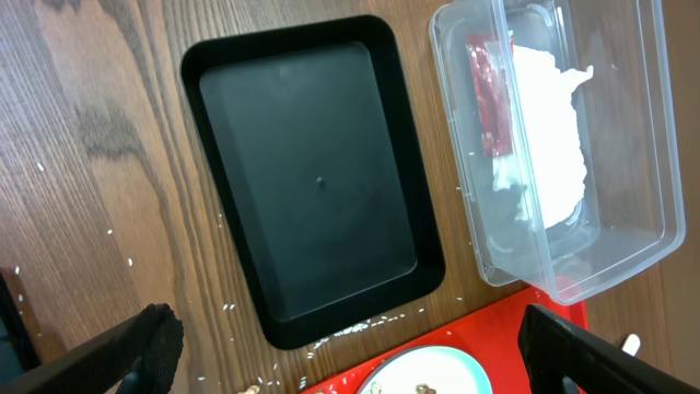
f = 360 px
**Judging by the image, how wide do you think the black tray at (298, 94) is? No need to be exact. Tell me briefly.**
To fit around the black tray at (298, 94), the fingers should spread 19 cm.

